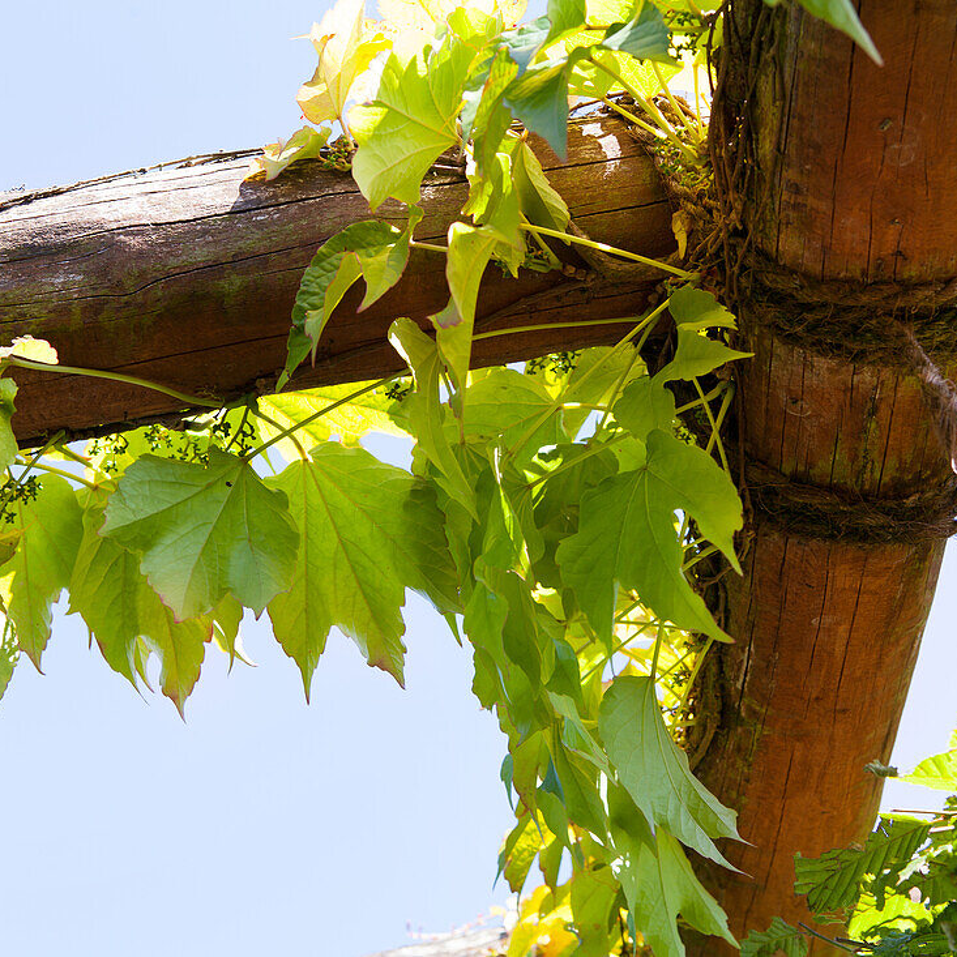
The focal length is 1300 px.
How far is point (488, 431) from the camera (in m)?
0.70
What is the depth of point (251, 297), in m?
0.68
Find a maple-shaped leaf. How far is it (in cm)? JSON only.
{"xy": [351, 555], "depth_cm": 71.1}
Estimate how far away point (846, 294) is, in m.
0.61
